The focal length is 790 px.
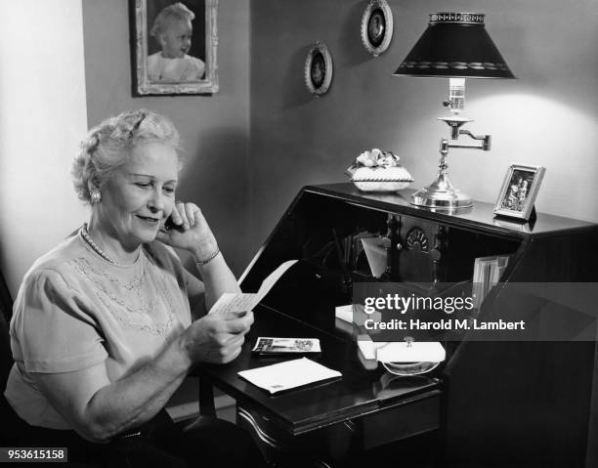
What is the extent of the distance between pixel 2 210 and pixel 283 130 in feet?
4.28

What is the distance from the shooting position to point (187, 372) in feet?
6.56

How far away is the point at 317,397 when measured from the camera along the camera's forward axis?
1902 millimetres

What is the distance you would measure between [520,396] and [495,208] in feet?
1.73

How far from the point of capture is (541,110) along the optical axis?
94.2 inches

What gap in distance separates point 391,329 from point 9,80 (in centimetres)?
201

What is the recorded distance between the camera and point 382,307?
2.49 m

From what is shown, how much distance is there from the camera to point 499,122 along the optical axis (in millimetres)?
2535

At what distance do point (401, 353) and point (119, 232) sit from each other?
2.63 feet

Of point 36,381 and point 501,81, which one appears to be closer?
point 36,381

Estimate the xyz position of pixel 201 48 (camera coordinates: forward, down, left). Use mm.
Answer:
(3605, -845, 442)

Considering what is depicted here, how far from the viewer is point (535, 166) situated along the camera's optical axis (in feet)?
7.32

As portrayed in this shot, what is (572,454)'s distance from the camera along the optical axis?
7.53 feet

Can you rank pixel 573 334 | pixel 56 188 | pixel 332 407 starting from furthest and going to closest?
pixel 56 188
pixel 573 334
pixel 332 407

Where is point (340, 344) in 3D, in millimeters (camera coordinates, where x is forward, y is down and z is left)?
(2287, 319, -120)

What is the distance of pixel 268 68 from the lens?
3646 millimetres

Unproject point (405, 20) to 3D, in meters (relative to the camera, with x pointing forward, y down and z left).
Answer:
(2.85, -0.77, -0.38)

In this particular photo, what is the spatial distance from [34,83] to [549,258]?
2.24 meters

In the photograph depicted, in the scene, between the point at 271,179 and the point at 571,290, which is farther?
the point at 271,179

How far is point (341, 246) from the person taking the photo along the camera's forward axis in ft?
9.25

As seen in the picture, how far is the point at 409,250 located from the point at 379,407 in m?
0.79

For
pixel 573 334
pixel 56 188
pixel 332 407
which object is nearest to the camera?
pixel 332 407

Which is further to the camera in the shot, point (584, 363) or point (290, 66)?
point (290, 66)
